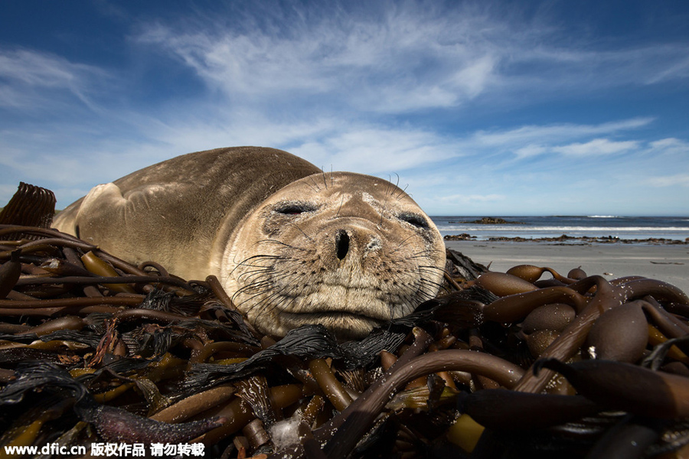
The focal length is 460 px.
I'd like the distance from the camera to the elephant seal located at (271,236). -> About 666 mm.
